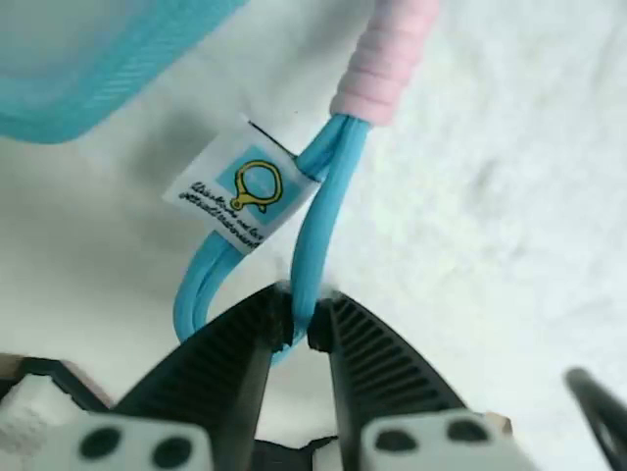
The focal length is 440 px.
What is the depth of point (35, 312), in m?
0.182
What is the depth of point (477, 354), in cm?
22.0
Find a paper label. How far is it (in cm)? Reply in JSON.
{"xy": [246, 187], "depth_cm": 11.8}
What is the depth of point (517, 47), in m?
0.126
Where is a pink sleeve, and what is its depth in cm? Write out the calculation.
Location: (387, 59)
Opposite edges: (357, 44), (415, 70)
Apparent size = √((415 − 357)² + (70 − 44)²) = 64 px
Actual size ≈ 1.5 cm
Distance from the camera = focal length × actual size ÷ apparent size = 440 × 1.5 ÷ 64 = 10.3 cm
